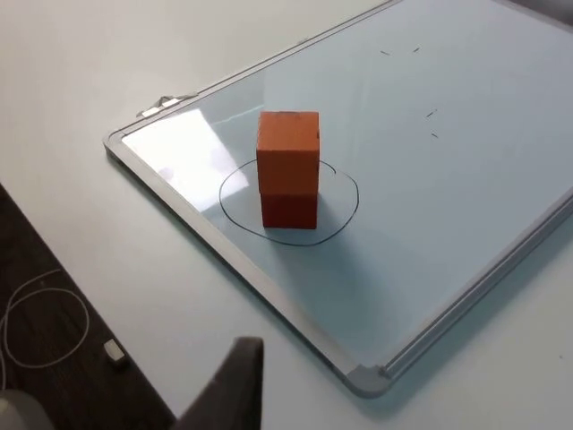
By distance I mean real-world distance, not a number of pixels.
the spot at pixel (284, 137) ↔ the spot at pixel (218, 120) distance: 0.201 m
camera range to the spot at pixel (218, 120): 0.617 m
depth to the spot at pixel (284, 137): 0.437 m
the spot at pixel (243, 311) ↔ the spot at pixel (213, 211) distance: 0.115 m
